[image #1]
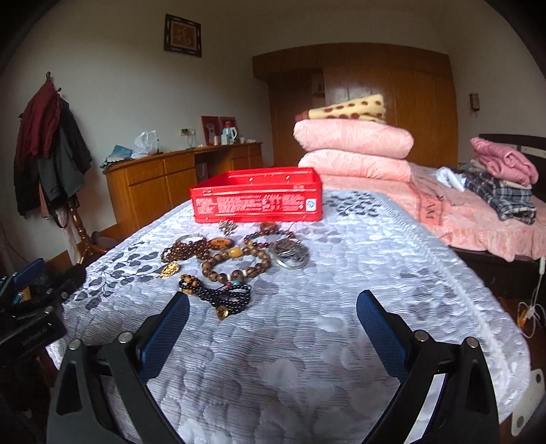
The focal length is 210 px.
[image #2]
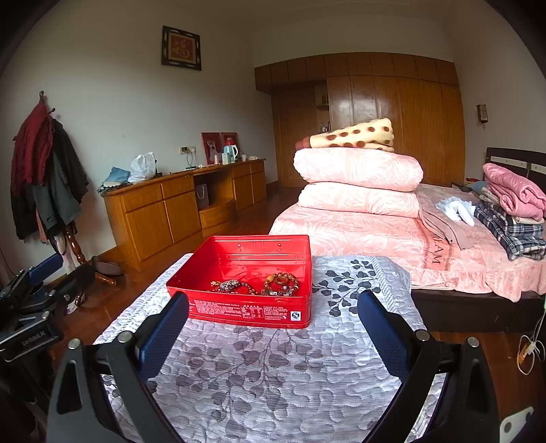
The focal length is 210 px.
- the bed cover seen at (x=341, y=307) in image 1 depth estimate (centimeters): 17.1
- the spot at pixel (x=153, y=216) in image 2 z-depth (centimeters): 153.4
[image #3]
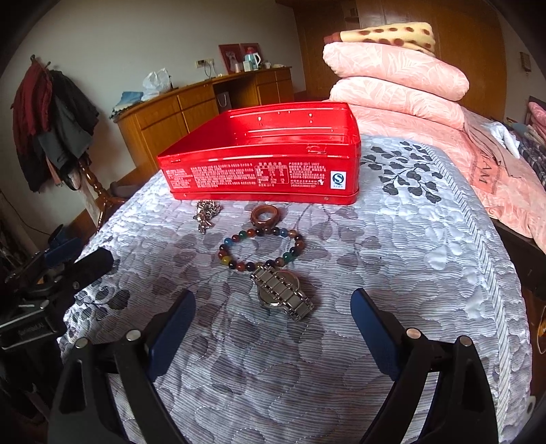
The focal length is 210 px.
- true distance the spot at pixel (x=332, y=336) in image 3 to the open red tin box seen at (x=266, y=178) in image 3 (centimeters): 16.2
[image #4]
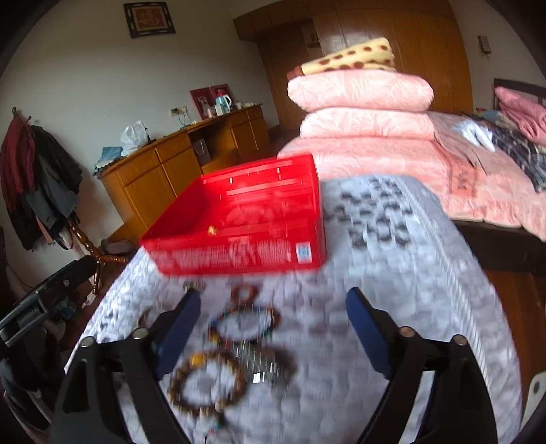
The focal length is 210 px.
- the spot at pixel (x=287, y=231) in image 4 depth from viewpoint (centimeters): 20.4
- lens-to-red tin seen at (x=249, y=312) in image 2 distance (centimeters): 30.8
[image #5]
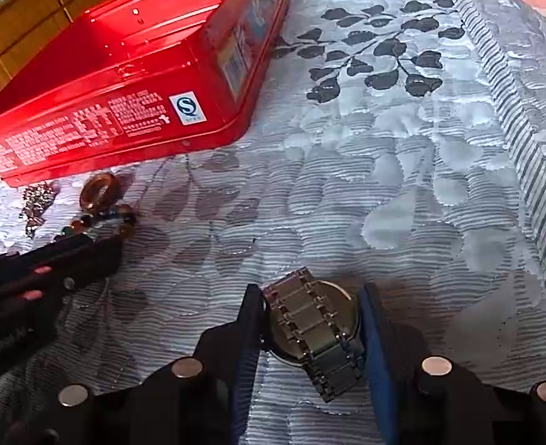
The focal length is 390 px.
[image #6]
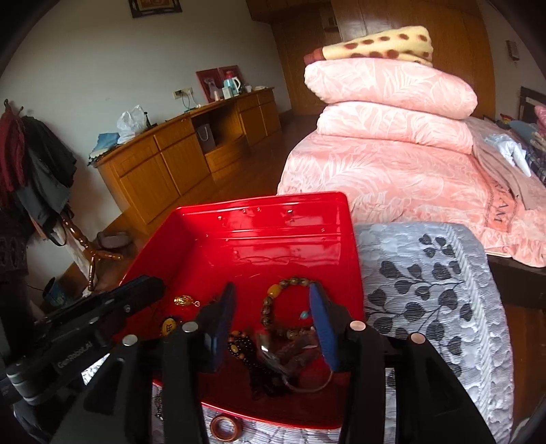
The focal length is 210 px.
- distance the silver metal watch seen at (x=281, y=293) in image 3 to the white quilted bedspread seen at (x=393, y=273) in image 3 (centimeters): 9.0
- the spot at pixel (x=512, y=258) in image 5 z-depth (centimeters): 12.3
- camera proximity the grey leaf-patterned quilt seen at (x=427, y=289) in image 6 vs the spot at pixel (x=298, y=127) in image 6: grey leaf-patterned quilt seen at (x=427, y=289) in image 6
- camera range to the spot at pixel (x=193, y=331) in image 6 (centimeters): 7.2
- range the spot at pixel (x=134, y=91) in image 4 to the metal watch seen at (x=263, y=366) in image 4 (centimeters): 246.0
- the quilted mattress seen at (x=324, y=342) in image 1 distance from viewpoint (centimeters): 13.8
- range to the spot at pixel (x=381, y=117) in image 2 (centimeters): 263.8
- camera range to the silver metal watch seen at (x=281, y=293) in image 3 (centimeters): 13.6
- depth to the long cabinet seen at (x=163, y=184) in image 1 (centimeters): 162.5
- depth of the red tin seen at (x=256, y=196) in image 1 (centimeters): 35.8
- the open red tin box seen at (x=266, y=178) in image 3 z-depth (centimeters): 21.4
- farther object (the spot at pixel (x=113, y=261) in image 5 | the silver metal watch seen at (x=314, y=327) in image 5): spot at pixel (x=113, y=261) in image 5
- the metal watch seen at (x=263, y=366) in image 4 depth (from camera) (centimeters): 15.7
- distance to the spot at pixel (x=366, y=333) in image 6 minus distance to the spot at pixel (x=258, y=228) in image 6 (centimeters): -22.5
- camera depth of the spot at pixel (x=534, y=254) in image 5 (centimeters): 12.0
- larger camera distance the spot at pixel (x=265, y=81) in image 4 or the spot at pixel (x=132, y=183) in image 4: spot at pixel (x=265, y=81) in image 4
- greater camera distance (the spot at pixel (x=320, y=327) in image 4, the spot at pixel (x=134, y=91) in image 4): spot at pixel (x=134, y=91) in image 4
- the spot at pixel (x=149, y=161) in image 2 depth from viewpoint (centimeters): 152.8
